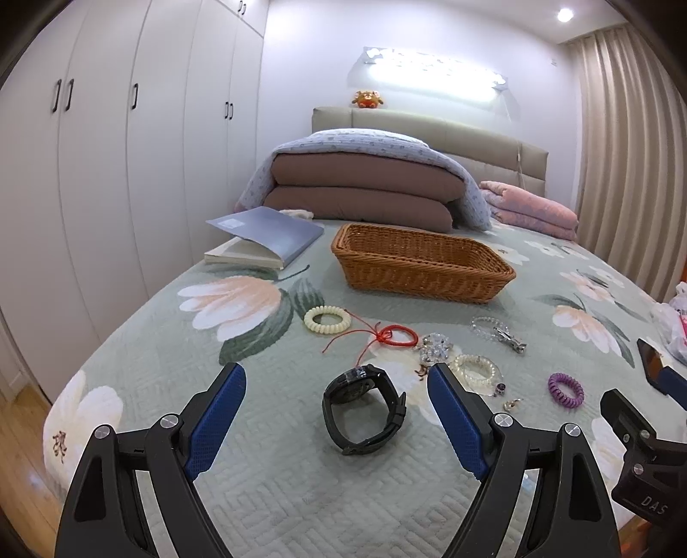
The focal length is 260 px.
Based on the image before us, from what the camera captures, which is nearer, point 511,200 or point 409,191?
point 409,191

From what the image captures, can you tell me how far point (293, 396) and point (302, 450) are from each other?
0.178 feet

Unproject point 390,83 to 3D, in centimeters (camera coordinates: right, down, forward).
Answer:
(39.7, -158.8, 151.3)

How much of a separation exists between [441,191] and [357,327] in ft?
2.14

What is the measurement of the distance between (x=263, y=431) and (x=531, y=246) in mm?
1047

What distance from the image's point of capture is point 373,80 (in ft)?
4.98

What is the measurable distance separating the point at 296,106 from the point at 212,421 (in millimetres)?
2222

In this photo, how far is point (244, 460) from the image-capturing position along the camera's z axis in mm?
155

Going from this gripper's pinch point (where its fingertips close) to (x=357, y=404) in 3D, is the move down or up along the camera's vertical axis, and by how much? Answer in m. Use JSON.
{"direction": "down", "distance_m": 0.059}

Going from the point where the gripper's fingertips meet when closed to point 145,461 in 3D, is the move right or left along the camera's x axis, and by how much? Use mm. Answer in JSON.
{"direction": "left", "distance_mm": 58}

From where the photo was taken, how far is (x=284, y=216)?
0.63 metres

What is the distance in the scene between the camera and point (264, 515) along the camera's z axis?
120 mm

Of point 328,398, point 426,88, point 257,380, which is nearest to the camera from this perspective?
point 328,398

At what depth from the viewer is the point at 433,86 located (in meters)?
1.47

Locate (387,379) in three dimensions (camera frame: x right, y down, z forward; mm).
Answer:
(39, 68, 199)

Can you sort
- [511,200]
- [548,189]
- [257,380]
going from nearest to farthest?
[257,380], [511,200], [548,189]

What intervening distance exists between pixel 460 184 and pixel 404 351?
2.326ft

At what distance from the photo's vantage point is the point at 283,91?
1.62 metres

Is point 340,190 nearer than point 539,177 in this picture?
Yes

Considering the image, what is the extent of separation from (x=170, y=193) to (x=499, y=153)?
2124mm

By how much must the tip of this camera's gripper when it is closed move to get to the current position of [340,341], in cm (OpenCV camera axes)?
(0.3, 1.7, 15.5)

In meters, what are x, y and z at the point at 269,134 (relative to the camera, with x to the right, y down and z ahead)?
(-0.547, -1.283, 1.804)

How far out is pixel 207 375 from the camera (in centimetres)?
22.3

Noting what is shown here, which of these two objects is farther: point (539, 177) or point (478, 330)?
point (539, 177)

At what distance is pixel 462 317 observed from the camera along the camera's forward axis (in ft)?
1.10

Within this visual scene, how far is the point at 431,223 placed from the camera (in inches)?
30.52

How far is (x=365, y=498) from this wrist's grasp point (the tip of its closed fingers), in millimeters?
103
